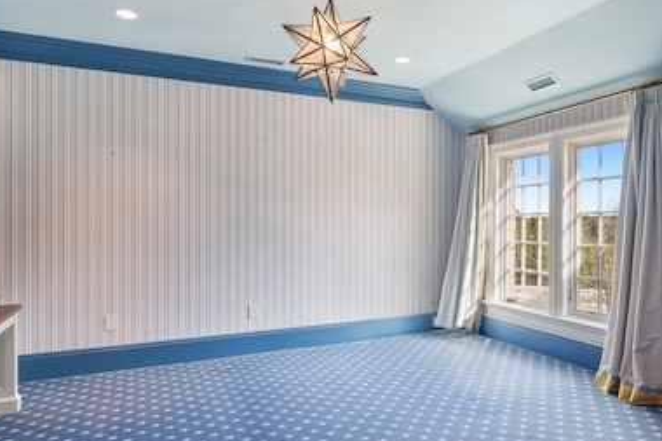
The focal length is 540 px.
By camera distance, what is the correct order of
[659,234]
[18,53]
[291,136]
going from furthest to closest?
[291,136] → [18,53] → [659,234]

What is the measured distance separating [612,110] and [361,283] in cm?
301

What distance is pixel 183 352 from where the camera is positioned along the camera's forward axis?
5.11 m

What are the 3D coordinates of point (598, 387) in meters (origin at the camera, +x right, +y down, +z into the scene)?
(2.07, 1.29, 3.88)

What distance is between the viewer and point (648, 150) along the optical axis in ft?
12.3

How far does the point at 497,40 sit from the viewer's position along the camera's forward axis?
174 inches

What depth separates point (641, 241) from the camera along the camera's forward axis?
3711 millimetres

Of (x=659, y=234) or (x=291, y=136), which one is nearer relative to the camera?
(x=659, y=234)

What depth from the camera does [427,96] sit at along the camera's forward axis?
6043mm

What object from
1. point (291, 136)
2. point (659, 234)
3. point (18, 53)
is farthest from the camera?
point (291, 136)

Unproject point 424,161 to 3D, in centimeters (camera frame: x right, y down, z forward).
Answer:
(110, -68, 624)

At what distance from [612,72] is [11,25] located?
15.2ft

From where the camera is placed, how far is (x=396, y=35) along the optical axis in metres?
4.40

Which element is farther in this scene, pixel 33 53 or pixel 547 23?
pixel 33 53

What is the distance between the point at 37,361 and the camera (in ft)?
15.4

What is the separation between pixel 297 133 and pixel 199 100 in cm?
97

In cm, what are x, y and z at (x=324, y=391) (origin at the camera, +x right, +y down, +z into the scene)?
(-3, 132, 412)

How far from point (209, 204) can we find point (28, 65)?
5.82 feet

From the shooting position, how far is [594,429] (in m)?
3.11

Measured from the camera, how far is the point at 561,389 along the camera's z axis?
390 centimetres

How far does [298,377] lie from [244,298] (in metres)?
1.16

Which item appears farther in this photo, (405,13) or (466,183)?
(466,183)

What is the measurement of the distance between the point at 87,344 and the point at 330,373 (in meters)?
2.09
